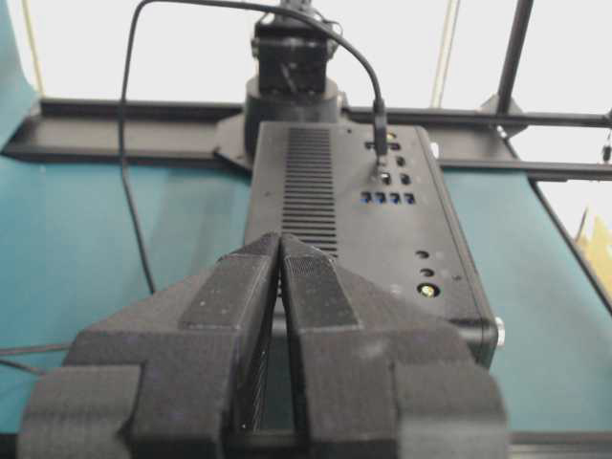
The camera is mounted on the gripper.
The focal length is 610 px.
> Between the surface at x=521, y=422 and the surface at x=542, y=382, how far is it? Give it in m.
0.049m
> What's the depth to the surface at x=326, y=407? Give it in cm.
5.8cm
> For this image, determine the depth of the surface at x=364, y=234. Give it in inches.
13.1in
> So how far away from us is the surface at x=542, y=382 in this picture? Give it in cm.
47.6cm
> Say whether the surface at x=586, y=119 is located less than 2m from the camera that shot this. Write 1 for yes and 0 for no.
1
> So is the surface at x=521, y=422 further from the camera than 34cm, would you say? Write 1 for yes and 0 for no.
1
